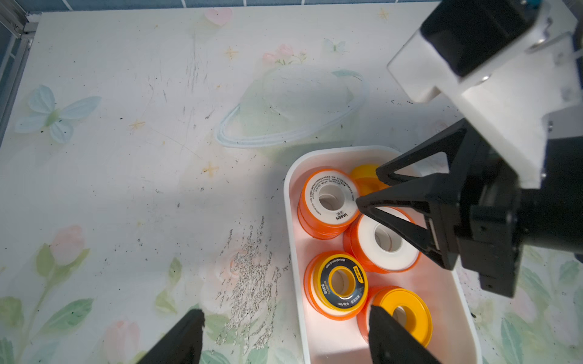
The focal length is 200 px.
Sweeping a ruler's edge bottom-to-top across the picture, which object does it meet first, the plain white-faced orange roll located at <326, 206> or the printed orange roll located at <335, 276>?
the printed orange roll
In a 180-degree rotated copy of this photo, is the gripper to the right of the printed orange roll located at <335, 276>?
yes
